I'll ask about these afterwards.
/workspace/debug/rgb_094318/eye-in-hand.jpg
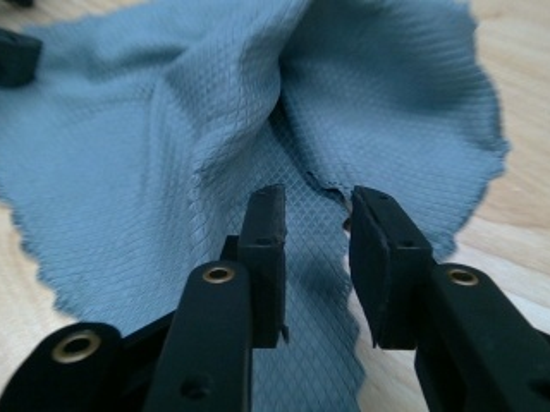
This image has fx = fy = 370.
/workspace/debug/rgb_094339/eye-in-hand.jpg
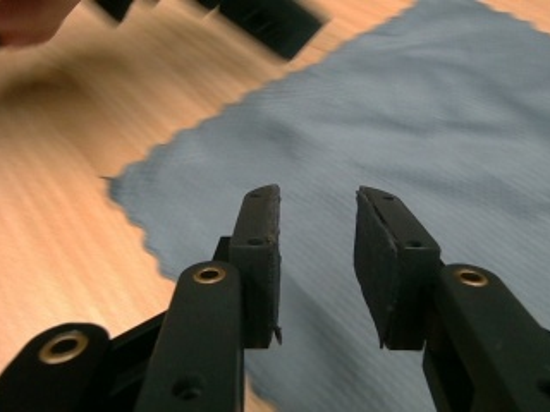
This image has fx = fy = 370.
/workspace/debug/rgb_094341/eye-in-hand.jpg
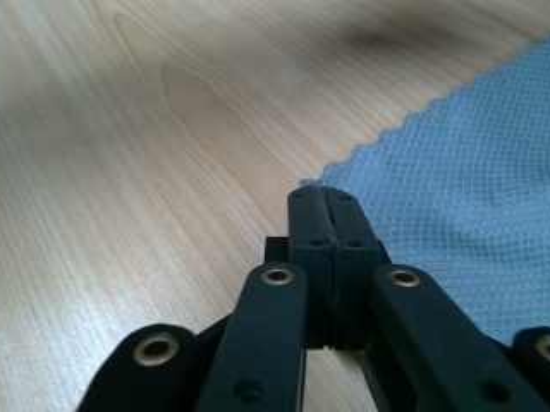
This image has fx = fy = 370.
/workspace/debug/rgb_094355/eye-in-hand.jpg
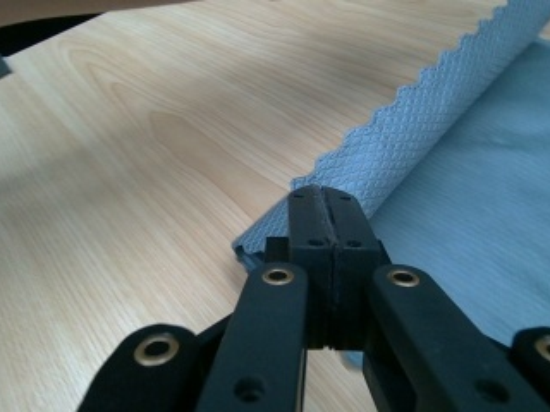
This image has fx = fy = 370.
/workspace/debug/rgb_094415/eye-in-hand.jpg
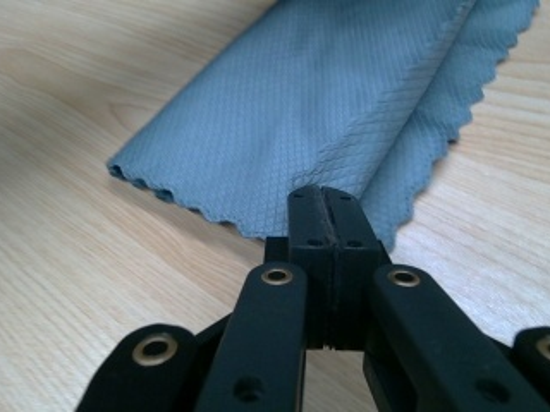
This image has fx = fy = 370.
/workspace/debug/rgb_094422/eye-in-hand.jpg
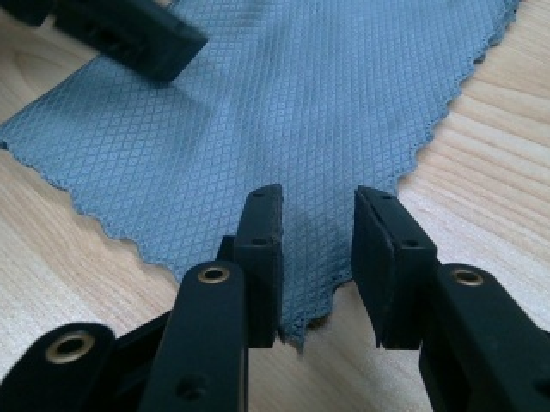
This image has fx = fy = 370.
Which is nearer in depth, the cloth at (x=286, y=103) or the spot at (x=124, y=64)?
The spot at (x=124, y=64) is nearer.
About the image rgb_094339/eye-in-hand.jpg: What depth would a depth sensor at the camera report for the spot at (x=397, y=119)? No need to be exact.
The depth is 180 millimeters.
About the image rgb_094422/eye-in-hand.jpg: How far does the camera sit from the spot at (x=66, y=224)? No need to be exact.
121 millimeters.
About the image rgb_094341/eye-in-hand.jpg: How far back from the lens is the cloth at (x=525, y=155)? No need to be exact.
Roughly 158 millimeters from the viewpoint.
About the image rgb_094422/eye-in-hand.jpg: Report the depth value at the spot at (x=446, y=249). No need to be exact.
The spot at (x=446, y=249) sits about 113 millimeters away.
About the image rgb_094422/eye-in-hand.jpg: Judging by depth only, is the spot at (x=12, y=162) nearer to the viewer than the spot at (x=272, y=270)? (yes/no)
no
